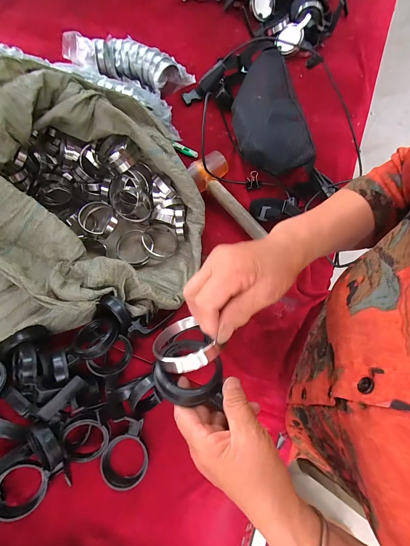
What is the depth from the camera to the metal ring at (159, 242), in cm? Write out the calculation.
Edges: (141, 241), (178, 241)
Actual span parallel to the image plane ~ 7.4 cm
Span in the image = 178 - 141 = 37 px
Focal length ~ 260 px
Distance from the camera = focal length * actual span / span in the image = 260 * 7.4 / 37 = 52.0 cm
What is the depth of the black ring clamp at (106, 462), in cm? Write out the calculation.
Edges: (130, 418), (121, 491)
Actual span parallel to the image plane ~ 11.4 cm
Span in the image = sqrt((130 - 121)**2 + (491 - 418)**2) = 74 px
Distance from the camera = focal length * actual span / span in the image = 260 * 11.4 / 74 = 40.1 cm
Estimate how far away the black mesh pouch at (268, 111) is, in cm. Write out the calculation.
Edges: (269, 48), (309, 169)
Actual span parallel to the image plane ~ 26.6 cm
Span in the image = sqrt((309 - 269)**2 + (169 - 48)**2) = 127 px
Distance from the camera = focal length * actual span / span in the image = 260 * 26.6 / 127 = 54.5 cm
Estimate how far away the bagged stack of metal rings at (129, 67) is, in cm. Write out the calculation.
Edges: (62, 35), (195, 82)
Actual span parallel to the image plane ~ 34.5 cm
Span in the image = sqrt((195 - 62)**2 + (82 - 35)**2) = 141 px
Distance from the camera = focal length * actual span / span in the image = 260 * 34.5 / 141 = 63.6 cm
